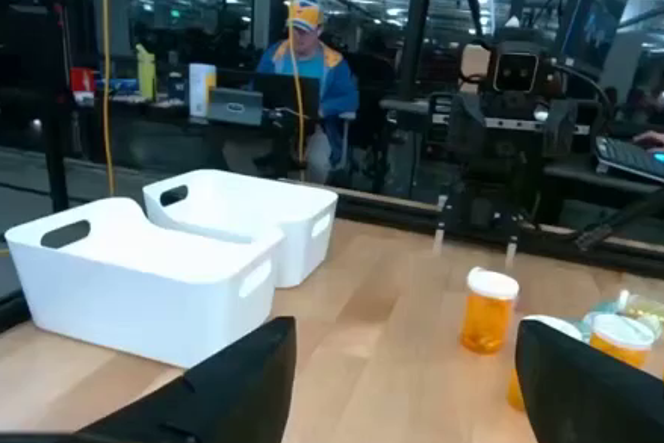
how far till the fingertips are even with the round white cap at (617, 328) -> 24.7 centimetres more.
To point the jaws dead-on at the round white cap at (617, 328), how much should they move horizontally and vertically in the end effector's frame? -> Shift 18.9 centimetres to the right and 12.9 centimetres down.
